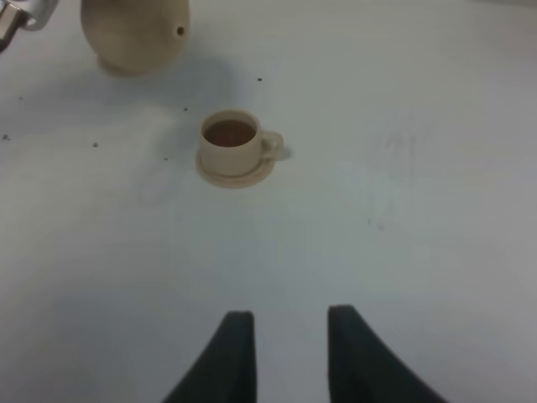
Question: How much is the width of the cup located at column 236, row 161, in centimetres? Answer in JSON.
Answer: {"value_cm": 7.7}

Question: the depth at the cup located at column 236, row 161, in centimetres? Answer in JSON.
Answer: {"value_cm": 43.9}

